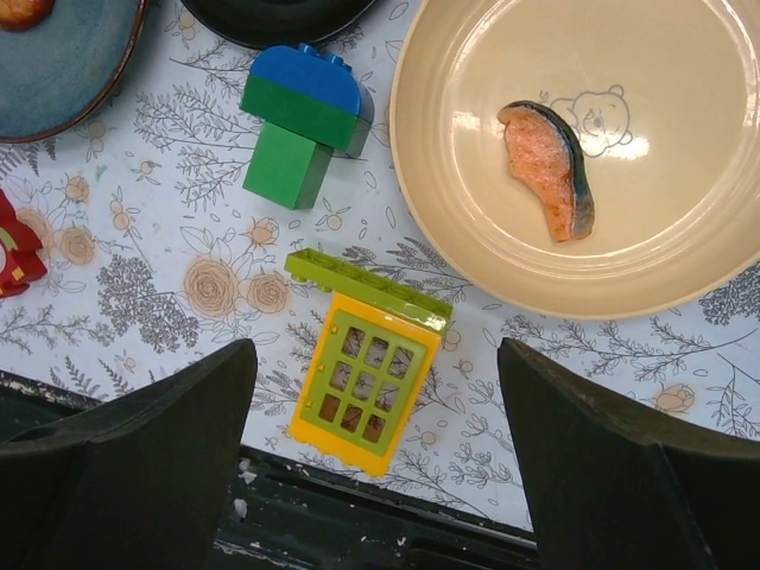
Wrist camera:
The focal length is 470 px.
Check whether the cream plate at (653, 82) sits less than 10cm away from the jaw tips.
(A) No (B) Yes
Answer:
(A)
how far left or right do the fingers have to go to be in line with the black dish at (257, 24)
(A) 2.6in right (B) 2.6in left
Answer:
(B)
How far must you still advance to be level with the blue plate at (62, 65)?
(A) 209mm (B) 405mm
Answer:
(A)
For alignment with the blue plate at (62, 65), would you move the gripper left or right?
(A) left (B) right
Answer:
(A)
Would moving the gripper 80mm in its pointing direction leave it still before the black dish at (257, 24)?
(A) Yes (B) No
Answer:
(A)
